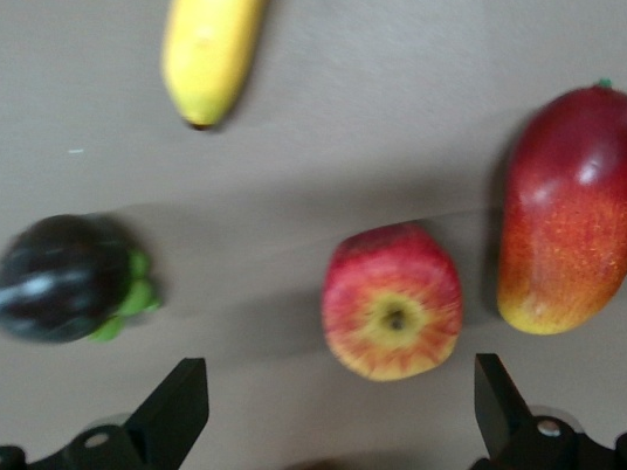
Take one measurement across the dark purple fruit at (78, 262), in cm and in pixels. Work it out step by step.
True span ≈ 6.0 cm
Edges: (78, 215), (78, 339)
Span in pixels = 339 − 215 = 124 px
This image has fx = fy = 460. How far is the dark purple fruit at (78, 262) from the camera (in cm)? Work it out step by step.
Distance = focal length × true span / span in pixels = 460 × 6.0 / 124 = 22.3 cm
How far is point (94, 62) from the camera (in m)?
0.23
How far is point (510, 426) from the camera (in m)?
0.11
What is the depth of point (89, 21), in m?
0.23
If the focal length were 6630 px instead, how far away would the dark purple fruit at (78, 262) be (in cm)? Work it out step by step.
Distance = focal length × true span / span in pixels = 6630 × 6.0 / 124 = 320.8 cm
